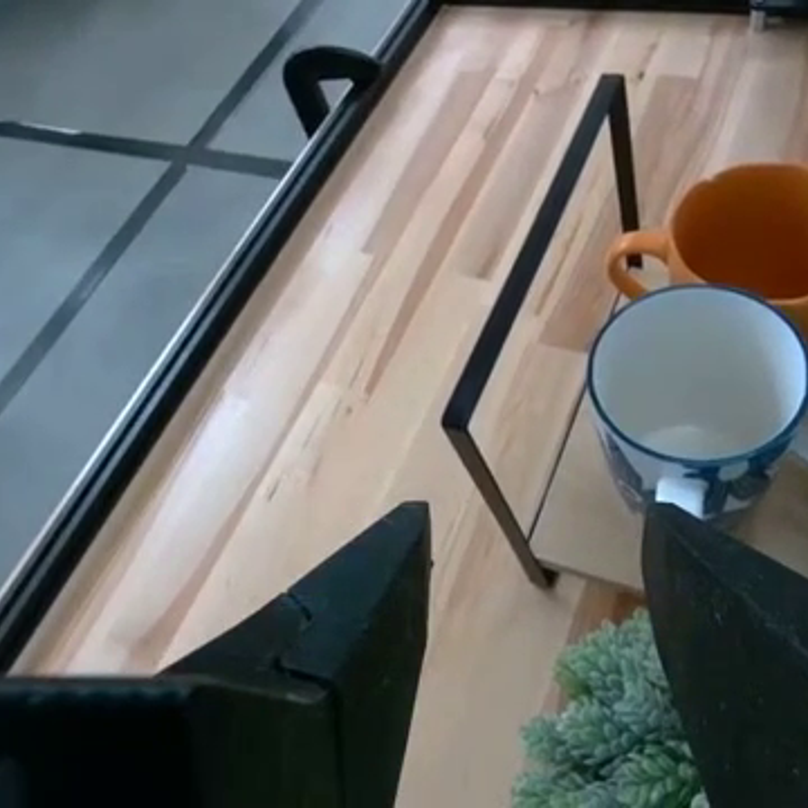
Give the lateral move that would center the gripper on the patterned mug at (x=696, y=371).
right 79 mm
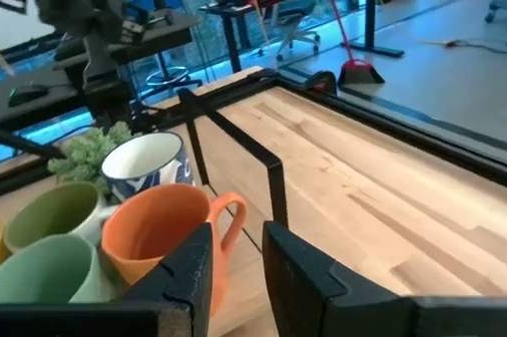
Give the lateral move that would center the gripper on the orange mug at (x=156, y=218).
left 57 mm
